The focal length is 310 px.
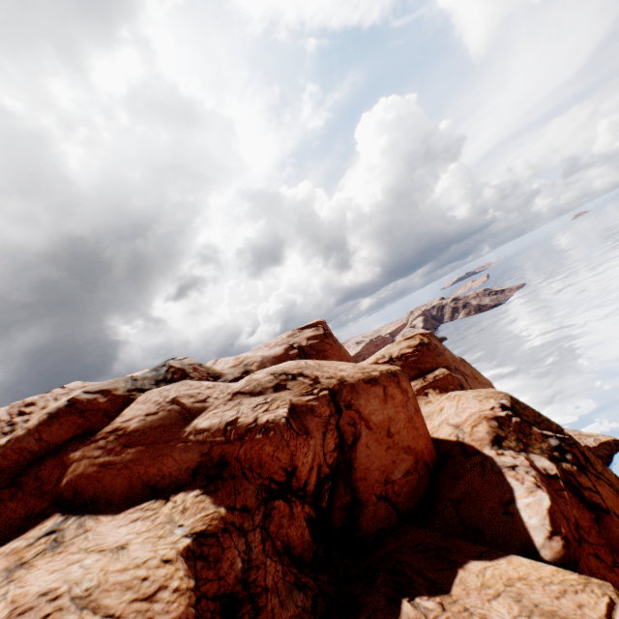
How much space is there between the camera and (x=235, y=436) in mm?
17047

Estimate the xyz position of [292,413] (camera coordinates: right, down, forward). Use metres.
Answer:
(-1.01, 6.23, 18.55)

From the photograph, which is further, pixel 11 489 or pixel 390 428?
pixel 390 428

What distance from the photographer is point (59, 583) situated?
31.1 feet

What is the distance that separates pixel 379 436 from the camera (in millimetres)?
21188

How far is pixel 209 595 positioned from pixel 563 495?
1888 cm

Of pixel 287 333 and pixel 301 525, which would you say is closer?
pixel 301 525

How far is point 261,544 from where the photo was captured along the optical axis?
13.9m

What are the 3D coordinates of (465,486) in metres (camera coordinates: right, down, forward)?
(10.06, 11.43, 19.94)

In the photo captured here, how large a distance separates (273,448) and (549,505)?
1450 cm

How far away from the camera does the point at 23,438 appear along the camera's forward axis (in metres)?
17.9

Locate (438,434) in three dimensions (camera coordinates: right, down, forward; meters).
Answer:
(10.59, 10.28, 25.39)

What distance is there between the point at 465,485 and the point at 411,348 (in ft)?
81.0

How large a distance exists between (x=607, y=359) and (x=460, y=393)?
41717 mm

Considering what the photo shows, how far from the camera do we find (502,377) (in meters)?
64.0

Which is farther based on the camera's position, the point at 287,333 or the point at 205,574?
the point at 287,333

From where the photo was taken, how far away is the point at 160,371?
947 inches

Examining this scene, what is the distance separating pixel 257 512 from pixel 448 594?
8.59 meters

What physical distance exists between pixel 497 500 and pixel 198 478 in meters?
16.8

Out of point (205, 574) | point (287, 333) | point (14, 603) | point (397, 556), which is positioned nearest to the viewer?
point (14, 603)

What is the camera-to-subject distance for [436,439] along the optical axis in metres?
25.2

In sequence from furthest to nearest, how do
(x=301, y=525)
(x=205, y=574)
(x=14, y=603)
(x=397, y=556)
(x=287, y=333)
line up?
(x=287, y=333)
(x=301, y=525)
(x=397, y=556)
(x=205, y=574)
(x=14, y=603)

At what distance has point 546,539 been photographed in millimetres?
14883
